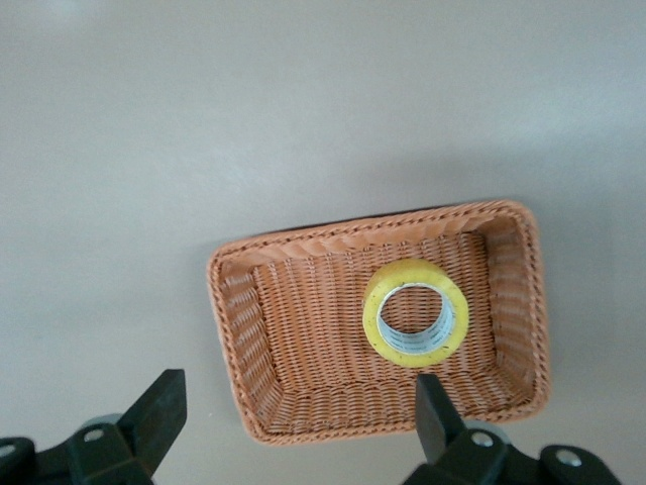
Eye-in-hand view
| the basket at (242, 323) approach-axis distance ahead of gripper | 11 inches |
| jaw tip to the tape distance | 13 inches |
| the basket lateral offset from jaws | Left: 3 inches |
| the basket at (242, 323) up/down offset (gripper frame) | Down: 2 inches |
